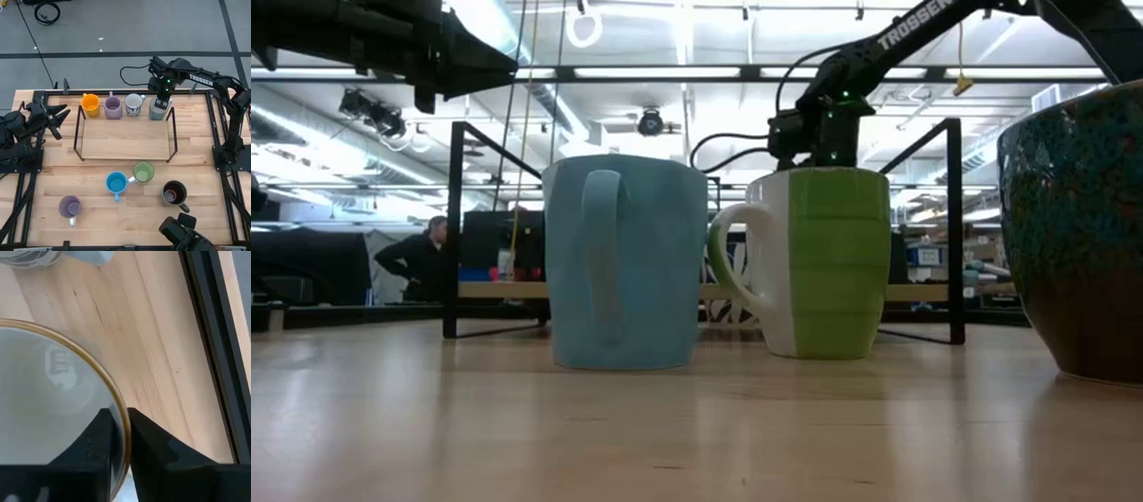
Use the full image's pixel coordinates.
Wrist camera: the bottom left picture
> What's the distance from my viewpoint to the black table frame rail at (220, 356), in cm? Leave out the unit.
22.1
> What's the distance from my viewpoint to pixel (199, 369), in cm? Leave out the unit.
22.8
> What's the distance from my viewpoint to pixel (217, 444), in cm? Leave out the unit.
25.4
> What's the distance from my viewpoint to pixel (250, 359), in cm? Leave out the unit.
23.3
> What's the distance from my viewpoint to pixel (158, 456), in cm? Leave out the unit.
6.4
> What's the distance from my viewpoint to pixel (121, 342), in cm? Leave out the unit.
20.8
